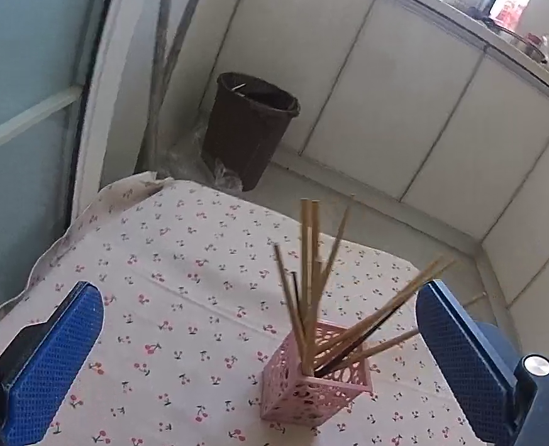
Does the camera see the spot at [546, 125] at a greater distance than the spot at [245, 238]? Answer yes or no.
yes
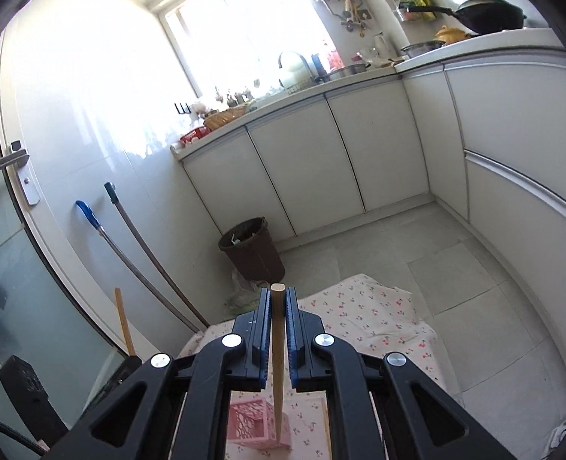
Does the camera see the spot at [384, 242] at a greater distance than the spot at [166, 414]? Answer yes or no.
yes
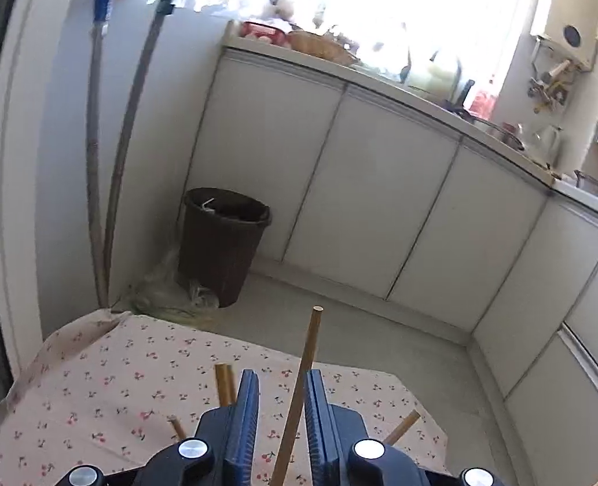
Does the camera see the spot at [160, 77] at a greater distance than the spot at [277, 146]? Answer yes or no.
no
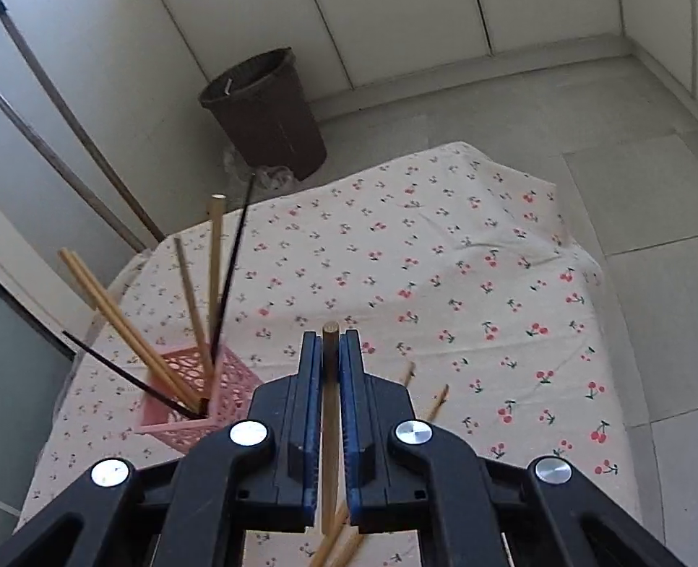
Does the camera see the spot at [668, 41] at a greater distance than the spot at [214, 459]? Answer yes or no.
yes
